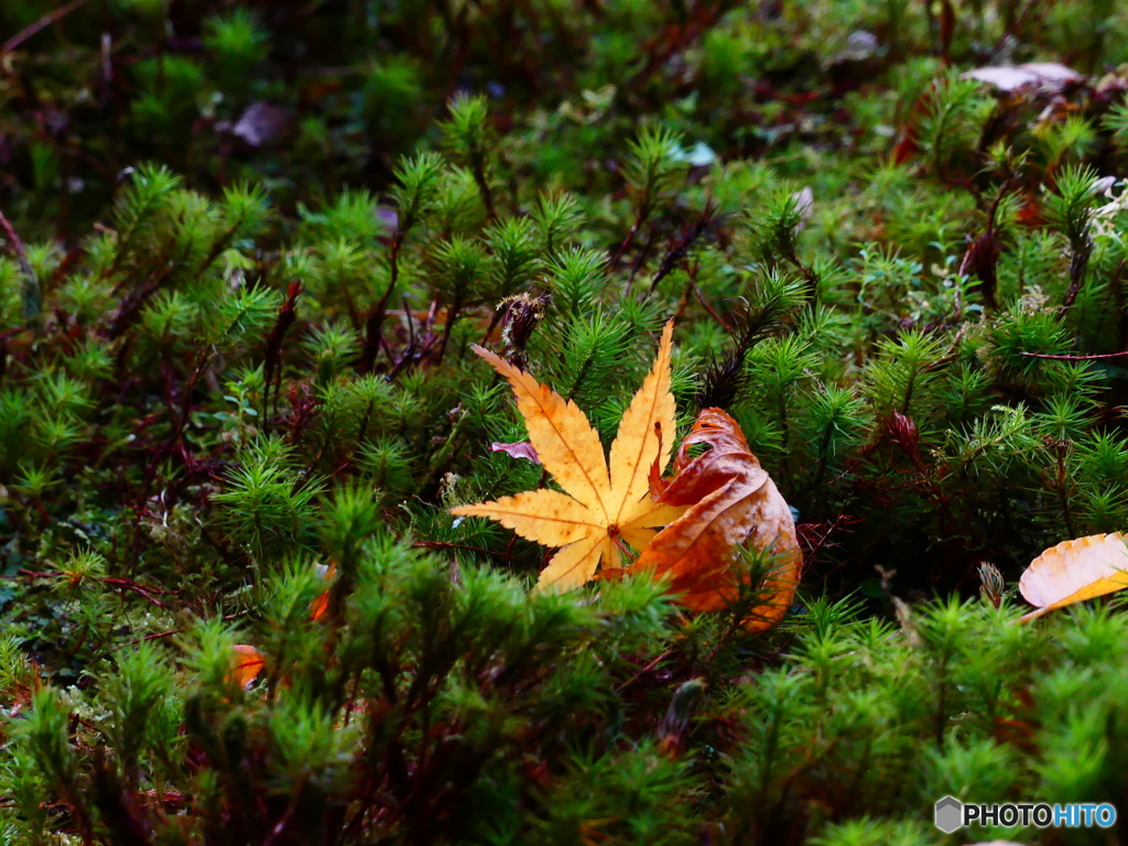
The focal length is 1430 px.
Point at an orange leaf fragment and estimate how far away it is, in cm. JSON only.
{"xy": [588, 474], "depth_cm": 25.5}
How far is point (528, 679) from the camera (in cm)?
22.8
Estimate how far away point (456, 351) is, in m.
0.319
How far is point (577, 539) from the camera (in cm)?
25.4
